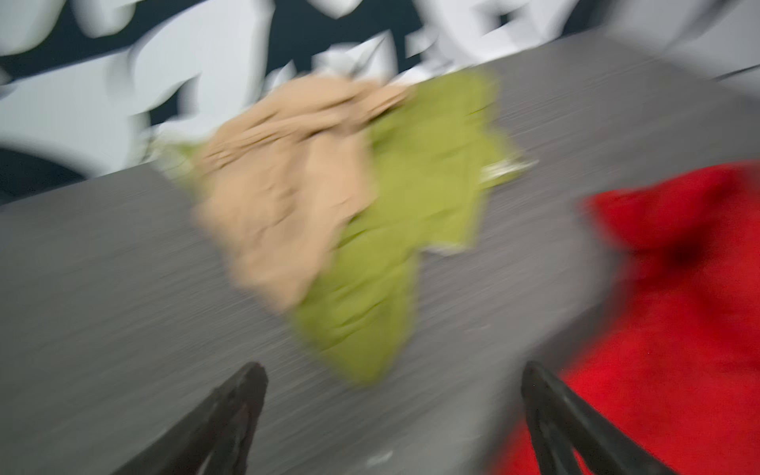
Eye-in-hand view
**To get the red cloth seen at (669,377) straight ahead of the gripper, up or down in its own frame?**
down

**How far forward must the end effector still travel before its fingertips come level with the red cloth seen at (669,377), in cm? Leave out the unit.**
6.2

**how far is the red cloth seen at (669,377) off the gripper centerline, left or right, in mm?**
right by 204

